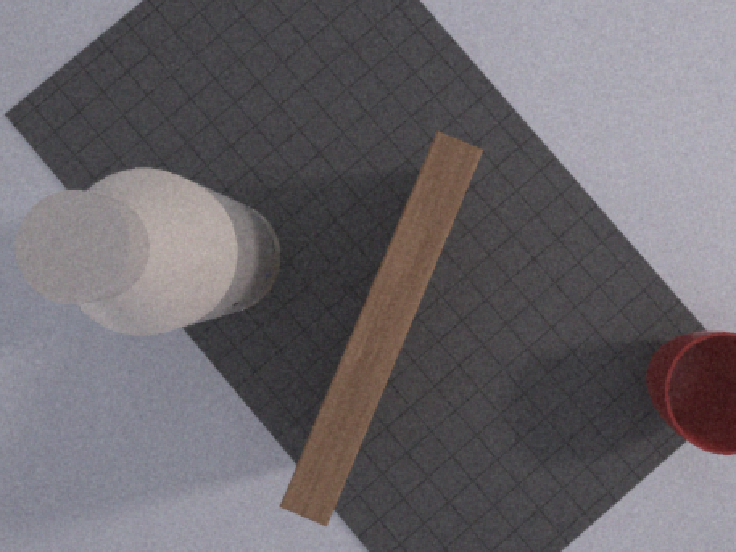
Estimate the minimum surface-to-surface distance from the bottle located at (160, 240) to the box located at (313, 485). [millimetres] 47
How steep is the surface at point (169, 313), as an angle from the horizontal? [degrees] 63
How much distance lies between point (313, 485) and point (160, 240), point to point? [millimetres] 105
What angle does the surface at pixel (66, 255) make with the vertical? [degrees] 90
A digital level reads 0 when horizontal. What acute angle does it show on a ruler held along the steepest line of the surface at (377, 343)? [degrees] 0
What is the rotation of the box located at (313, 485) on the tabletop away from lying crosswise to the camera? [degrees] 67
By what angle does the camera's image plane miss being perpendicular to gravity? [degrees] 2
